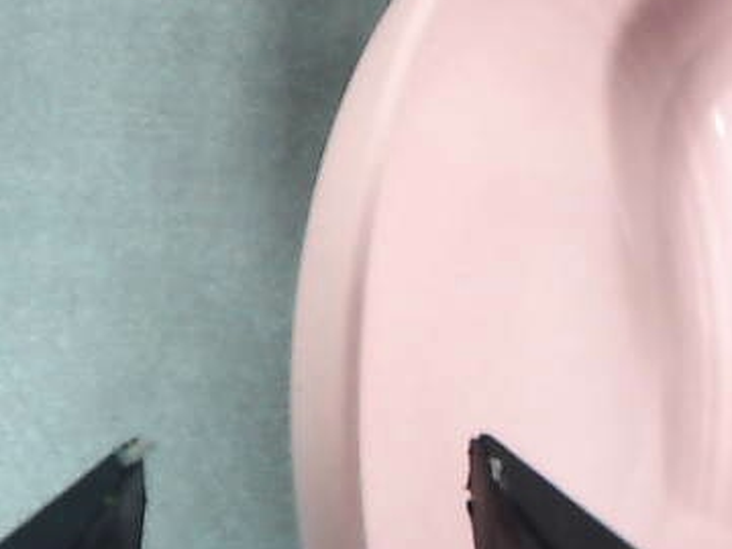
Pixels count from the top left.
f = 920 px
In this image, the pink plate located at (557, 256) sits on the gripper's right.
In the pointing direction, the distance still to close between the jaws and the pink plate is 10.5 centimetres.
